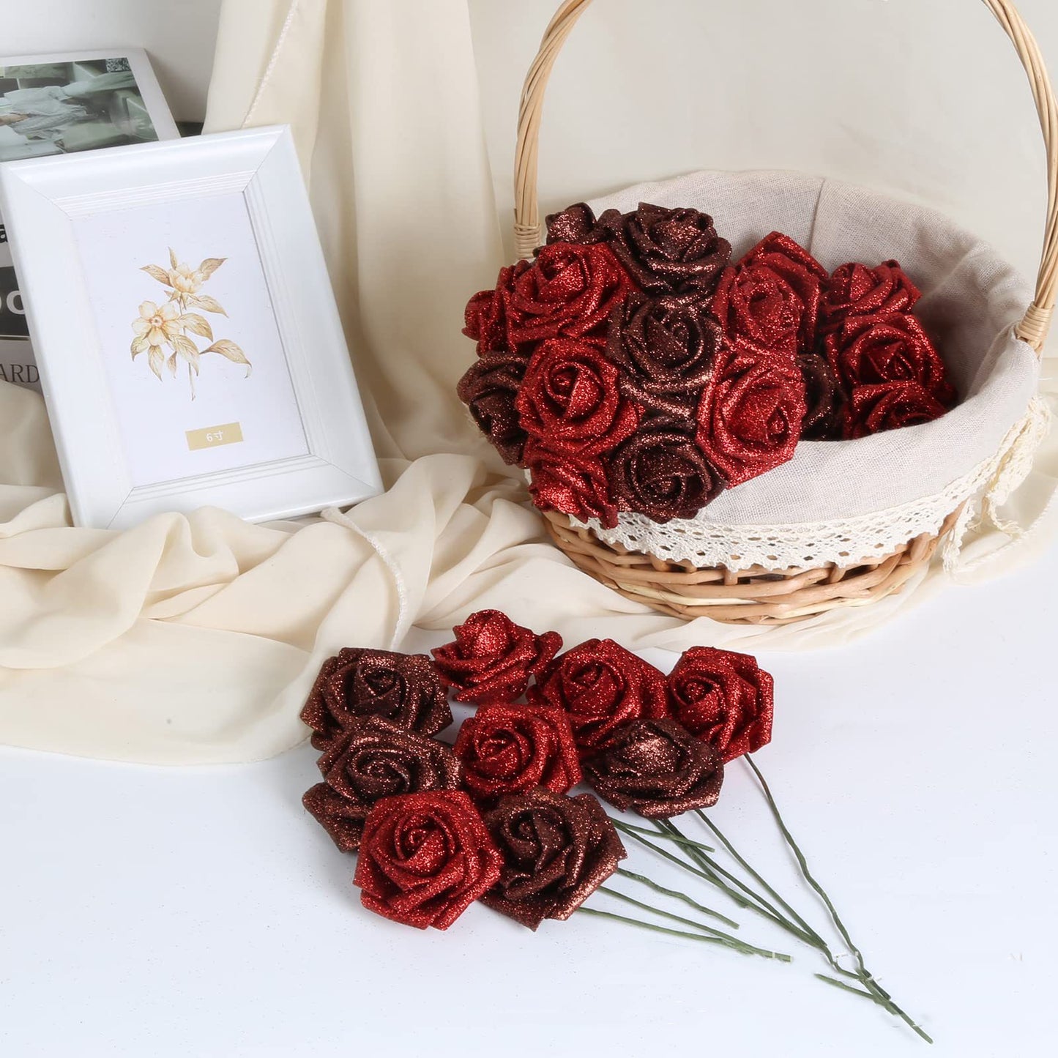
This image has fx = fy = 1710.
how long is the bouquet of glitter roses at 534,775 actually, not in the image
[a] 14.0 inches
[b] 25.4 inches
[a]
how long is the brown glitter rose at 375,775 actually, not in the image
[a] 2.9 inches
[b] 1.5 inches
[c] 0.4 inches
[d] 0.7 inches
[a]
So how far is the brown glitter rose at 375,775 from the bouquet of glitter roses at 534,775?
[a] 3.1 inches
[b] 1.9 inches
[a]
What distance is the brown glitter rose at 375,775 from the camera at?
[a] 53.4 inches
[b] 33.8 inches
[b]
